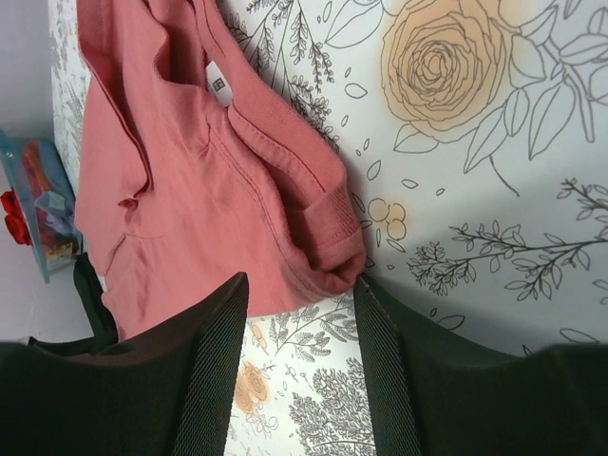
depth of the point at (190,342)
(Unit: centimetres)
Around 7.9 centimetres.
depth of the point at (4,117)
(Unit: centimetres)
Around 61.7 centimetres.
depth of the point at (465,316)
(Unit: centimetres)
Around 11.8 centimetres.
